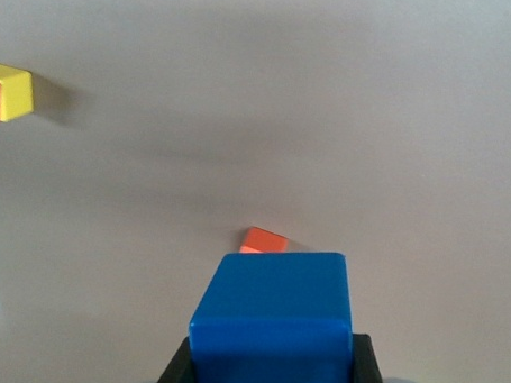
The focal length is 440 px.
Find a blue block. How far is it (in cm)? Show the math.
Pixel: (271, 326)
Edges: (192, 353), (351, 350)
Span in the image = √((351 - 192)² + (353 - 350)²) = 159 px
True span ≈ 5.0 cm
Distance from the camera = focal length · true span / span in the image = 440 · 5.0 / 159 = 13.8 cm
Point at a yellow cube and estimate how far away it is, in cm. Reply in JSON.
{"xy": [16, 81], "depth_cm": 49.7}
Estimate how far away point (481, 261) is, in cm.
54.4
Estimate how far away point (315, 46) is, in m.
0.46
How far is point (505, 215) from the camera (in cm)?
51.2
